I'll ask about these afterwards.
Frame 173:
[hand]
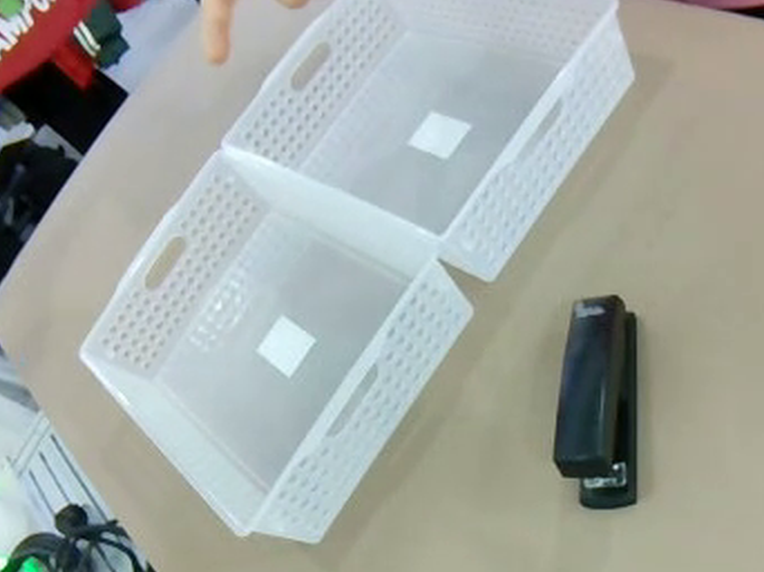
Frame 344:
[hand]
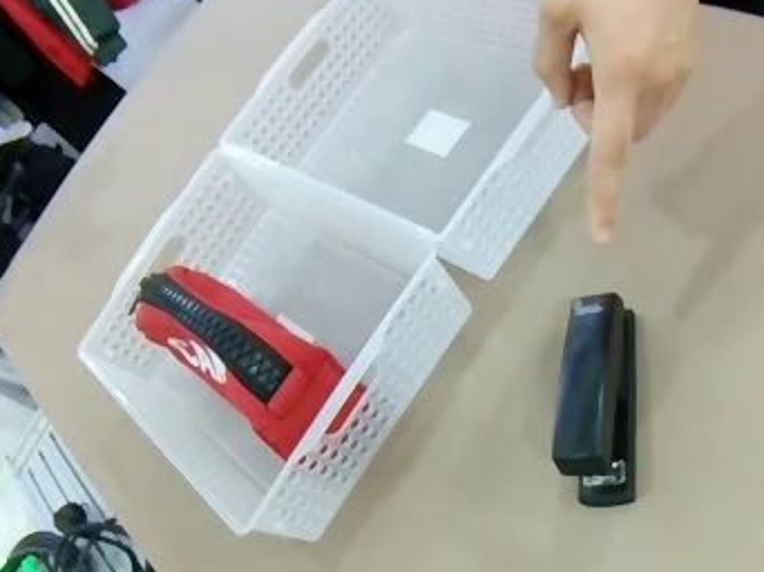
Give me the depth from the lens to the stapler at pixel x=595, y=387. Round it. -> roughly 0.43 m
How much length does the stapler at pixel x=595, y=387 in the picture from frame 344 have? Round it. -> roughly 0.12 m
